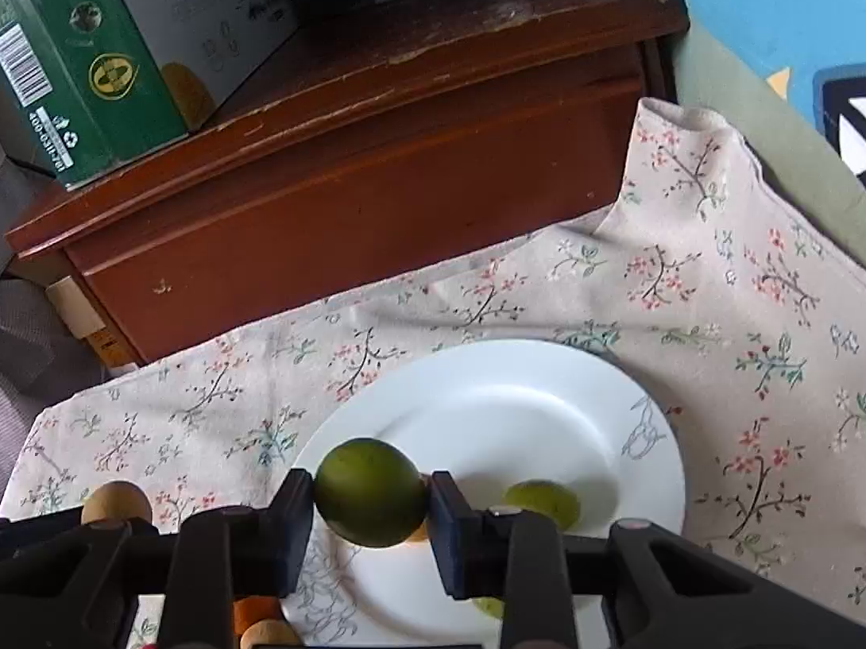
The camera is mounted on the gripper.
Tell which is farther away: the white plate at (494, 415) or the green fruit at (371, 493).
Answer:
The white plate.
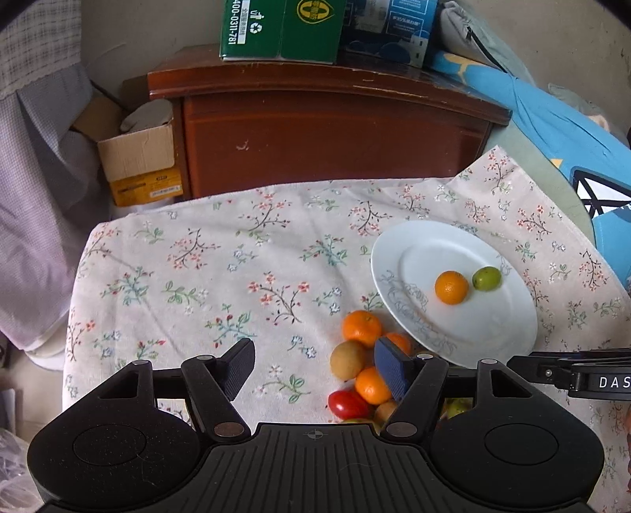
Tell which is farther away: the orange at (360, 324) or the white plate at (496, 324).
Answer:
The white plate.
